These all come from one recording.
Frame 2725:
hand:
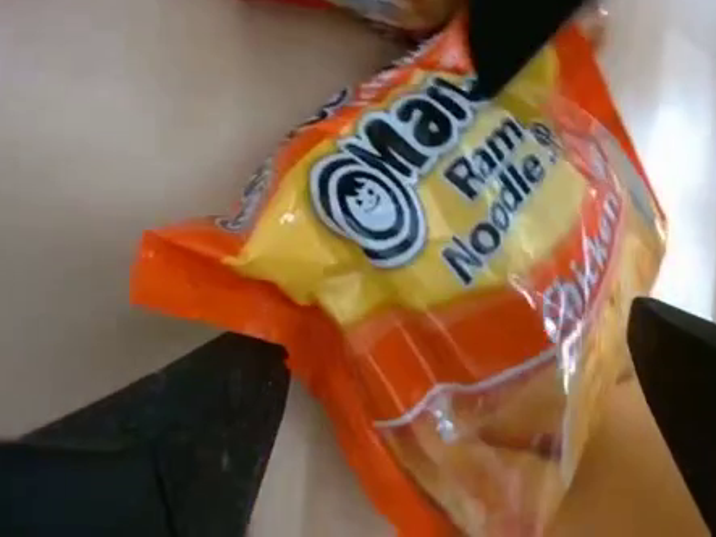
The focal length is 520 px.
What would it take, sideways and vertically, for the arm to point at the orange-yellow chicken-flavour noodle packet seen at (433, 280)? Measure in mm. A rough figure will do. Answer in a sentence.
The offset is 5 millimeters to the left and 16 millimeters up.
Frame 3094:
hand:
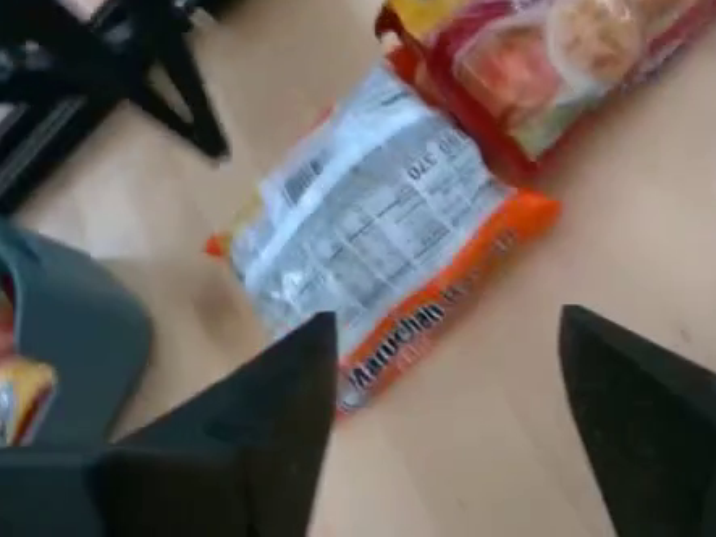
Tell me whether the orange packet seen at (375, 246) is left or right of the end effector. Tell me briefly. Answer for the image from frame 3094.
From what I can see, left.
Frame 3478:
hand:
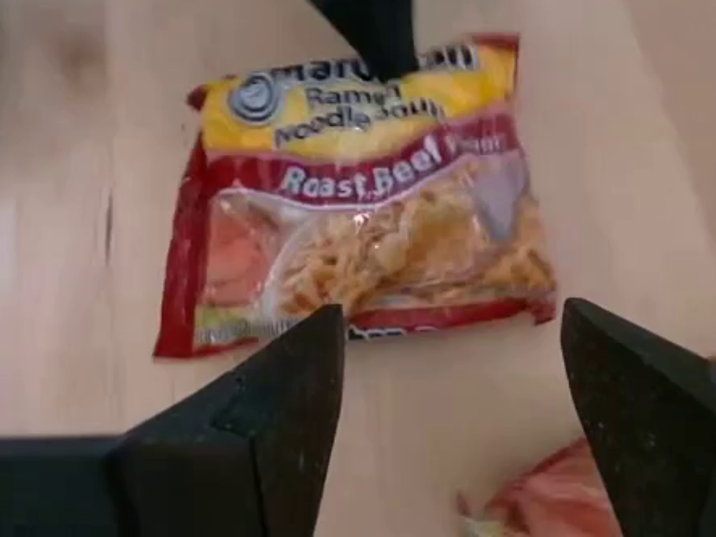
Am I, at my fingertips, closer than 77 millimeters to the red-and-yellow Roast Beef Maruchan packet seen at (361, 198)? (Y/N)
N
